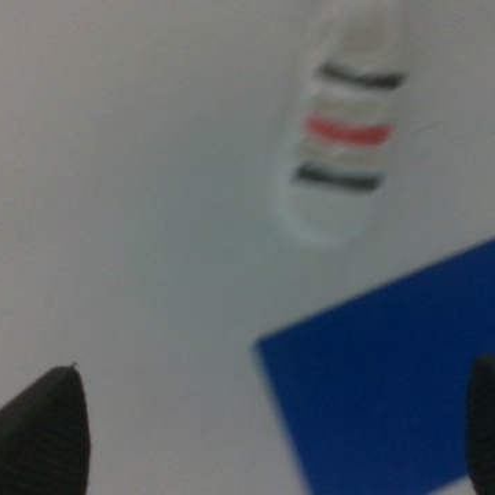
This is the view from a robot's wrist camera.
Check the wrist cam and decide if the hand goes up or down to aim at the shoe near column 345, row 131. up
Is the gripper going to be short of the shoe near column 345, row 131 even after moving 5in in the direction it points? yes
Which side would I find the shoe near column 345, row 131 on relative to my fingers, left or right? right
